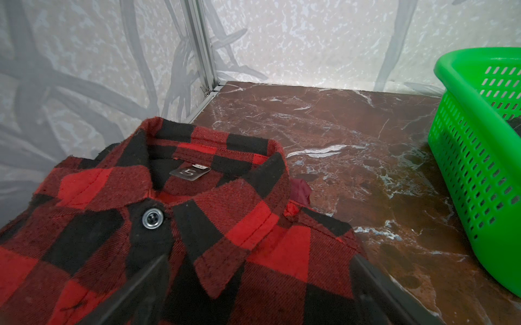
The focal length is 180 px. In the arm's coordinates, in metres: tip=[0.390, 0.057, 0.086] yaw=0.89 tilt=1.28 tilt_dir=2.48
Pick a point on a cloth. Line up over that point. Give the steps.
Cloth: pixel (259, 255)
Spot straight below the gripper: (259, 278)
Offset right in the picture: about -0.001 m
Offset up in the picture: about 0.012 m
Picture right, in the arm's axes = (cos(yaw), sin(yaw)) = (cos(0.89), sin(0.89)) = (0.629, 0.777)
Picture up, in the arm's axes = (-sin(yaw), cos(yaw)) = (-0.777, 0.629)
Move = offset right * picture right + offset up * picture up = -0.001 * (0.629, 0.777) + 0.012 * (-0.777, 0.629) = (-0.010, 0.007) m
Goal = tip + move = (0.390, 0.057) + (-0.010, 0.007) = (0.380, 0.064) m
Length of the move = sqrt((-0.010)^2 + 0.007^2) = 0.012 m
Lined up before moving (within 0.02 m)? 0.012 < 0.02, so yes
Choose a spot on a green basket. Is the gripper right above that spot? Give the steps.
Green basket: pixel (475, 143)
Spot straight below the gripper: (259, 278)
Offset right in the picture: about 0.187 m
Offset up in the picture: about 0.088 m
Picture right, in the arm's axes = (cos(yaw), sin(yaw)) = (cos(0.89), sin(0.89)) = (0.629, 0.777)
Picture up, in the arm's axes = (-sin(yaw), cos(yaw)) = (-0.777, 0.629)
Move = offset right * picture right + offset up * picture up = 0.187 * (0.629, 0.777) + 0.088 * (-0.777, 0.629) = (0.049, 0.201) m
Goal = tip + move = (0.390, 0.057) + (0.049, 0.201) = (0.439, 0.258) m
Length of the move = sqrt(0.049^2 + 0.201^2) = 0.207 m
Lined up (within 0.02 m)? 0.207 >= 0.02, so no
